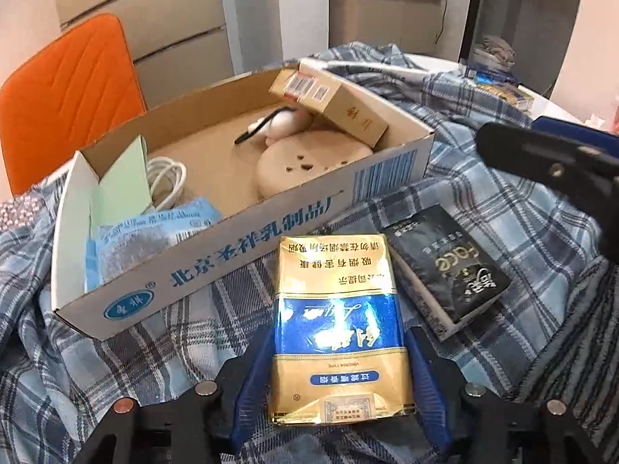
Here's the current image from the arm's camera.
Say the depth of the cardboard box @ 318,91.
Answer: Its depth is about 17.0 cm.
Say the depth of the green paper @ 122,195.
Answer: Its depth is about 15.5 cm.
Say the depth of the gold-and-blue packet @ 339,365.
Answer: Its depth is about 10.5 cm.
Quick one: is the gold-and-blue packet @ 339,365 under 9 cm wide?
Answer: yes
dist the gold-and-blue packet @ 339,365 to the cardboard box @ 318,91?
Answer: I get 16.2 cm.
